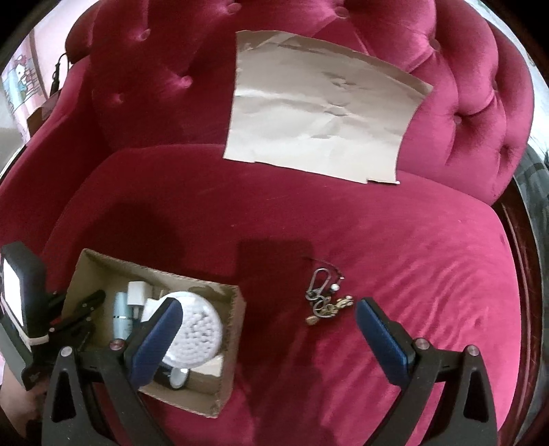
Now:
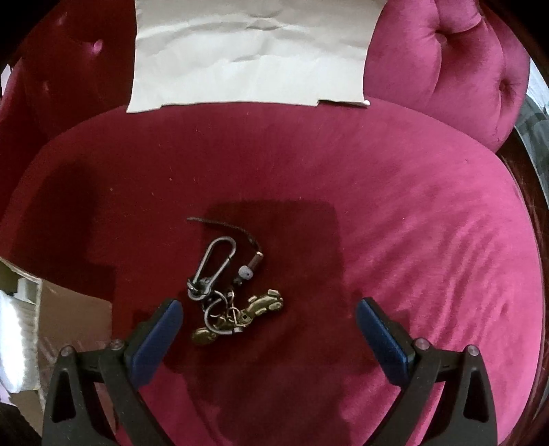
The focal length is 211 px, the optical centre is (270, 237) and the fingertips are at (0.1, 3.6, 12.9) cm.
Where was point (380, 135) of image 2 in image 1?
[403, 205]
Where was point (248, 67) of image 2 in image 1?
[323, 144]
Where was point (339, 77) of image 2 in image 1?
[381, 158]
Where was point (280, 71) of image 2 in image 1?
[344, 151]
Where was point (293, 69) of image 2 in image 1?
[352, 150]
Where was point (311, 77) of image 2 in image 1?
[363, 157]
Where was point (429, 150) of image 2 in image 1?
[436, 215]
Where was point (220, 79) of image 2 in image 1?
[302, 150]
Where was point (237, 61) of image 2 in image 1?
[315, 137]
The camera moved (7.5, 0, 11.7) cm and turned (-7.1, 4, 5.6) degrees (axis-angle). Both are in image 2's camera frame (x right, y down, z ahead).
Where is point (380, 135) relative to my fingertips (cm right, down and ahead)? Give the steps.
In image 1: (403, 205)
Lens distortion: too large to triangulate
Estimated depth ≈ 17.7 cm
Right of the camera ≈ 11.2 cm
Down from the camera ≈ -10.5 cm
From the fingertips = (right, down, depth) − fingertips = (11.2, -10.5, 17.7) − (0.1, 3.6, 12.9) = (11.1, -14.1, 4.8) cm
Between the fingers? no
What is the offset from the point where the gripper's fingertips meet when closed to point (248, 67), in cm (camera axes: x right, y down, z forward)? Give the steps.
In image 1: (323, 144)
Lens distortion: too large to triangulate
Estimated depth ≈ 19.2 cm
Right of the camera ≈ -2.6 cm
Down from the camera ≈ -20.5 cm
From the fingertips = (right, down, depth) − fingertips = (-2.6, -20.5, 19.2) − (0.1, 3.6, 12.9) = (-2.7, -24.1, 6.3) cm
Between the fingers? no
